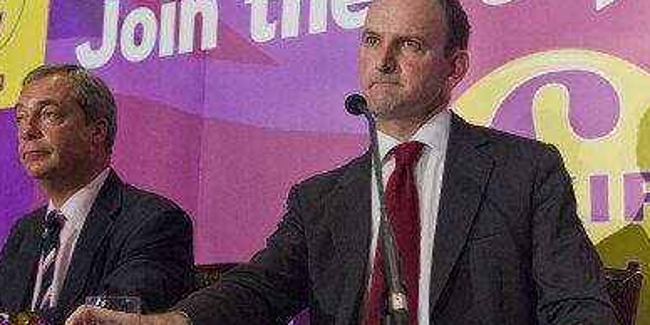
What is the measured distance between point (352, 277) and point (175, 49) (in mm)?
1816

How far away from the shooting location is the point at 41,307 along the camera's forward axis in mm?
2581

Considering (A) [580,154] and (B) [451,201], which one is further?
(A) [580,154]

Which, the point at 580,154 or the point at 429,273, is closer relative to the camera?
the point at 429,273

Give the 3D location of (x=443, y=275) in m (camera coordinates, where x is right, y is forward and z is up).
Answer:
(0.22, 1.93, -0.21)

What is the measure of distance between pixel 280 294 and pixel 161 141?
5.41ft

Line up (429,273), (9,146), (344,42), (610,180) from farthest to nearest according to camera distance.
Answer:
1. (9,146)
2. (344,42)
3. (610,180)
4. (429,273)

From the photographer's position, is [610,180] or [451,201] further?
[610,180]

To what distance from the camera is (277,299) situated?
6.51 ft

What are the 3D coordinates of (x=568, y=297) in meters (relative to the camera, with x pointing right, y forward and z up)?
(0.41, 1.73, -0.23)

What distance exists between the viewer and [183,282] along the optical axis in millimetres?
2480

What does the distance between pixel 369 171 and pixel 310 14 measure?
47.2 inches

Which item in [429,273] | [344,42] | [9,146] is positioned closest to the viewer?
[429,273]

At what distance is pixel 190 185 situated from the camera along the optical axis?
11.3ft

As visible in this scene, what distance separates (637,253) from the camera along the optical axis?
2.46 metres

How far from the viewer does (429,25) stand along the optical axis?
7.17 feet

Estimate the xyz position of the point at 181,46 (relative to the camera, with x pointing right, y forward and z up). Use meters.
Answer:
(-0.49, 3.56, 0.40)

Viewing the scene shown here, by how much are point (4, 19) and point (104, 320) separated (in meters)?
2.97

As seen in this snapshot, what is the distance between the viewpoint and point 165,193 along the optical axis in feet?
11.5

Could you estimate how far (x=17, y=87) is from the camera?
13.1 ft

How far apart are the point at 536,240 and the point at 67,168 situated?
4.65 feet

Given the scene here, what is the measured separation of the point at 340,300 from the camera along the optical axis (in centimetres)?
198

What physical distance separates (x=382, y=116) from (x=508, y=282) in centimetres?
46
